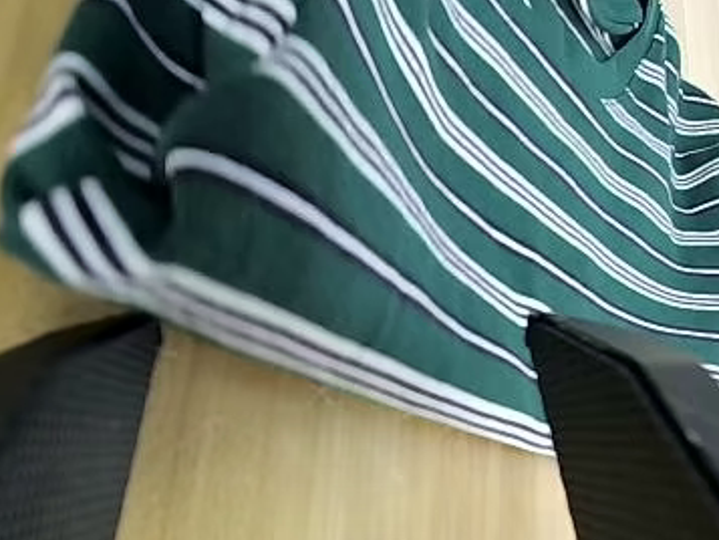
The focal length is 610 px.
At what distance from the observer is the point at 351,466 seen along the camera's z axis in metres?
0.146

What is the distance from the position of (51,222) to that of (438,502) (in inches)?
4.89

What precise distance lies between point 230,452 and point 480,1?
16.5 cm

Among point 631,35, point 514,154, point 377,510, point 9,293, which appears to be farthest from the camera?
point 631,35

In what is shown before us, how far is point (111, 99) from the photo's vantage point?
105mm

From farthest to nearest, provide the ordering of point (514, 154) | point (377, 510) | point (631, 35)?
point (631, 35) → point (514, 154) → point (377, 510)

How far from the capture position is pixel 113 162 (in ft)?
0.337

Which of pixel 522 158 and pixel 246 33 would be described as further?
pixel 522 158

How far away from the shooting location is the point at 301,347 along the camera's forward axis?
127 mm

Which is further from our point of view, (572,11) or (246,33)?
(572,11)

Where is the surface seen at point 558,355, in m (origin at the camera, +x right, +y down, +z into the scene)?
(0.029, 0.013, 0.095)

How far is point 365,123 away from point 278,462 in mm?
79

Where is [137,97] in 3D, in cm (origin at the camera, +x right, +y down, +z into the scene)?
(-4.0, -3.2, 10.8)

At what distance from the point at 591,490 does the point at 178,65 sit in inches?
3.90

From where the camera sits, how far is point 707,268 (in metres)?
0.320

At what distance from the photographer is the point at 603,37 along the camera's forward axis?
0.279m

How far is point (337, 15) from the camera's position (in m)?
0.137

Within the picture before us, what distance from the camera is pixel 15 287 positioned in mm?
101

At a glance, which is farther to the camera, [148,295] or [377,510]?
[377,510]

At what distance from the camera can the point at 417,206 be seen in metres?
0.162

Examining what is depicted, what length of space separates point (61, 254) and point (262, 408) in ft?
0.183

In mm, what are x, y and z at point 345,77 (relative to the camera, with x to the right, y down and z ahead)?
(-3, -43, 138)

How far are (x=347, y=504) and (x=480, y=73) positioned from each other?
138mm
